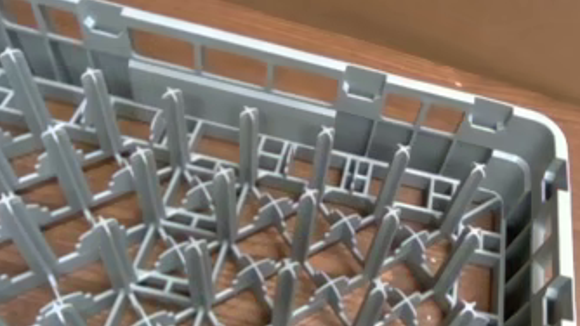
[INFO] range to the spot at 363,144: 45.9 cm
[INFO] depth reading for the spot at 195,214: 42.5 cm
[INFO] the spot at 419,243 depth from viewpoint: 40.3 cm
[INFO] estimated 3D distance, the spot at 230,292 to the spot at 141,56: 19.5 cm
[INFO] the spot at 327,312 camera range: 39.2 cm
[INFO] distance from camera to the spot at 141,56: 46.0 cm
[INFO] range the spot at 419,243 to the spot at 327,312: 8.4 cm
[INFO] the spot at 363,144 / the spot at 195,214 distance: 14.2 cm
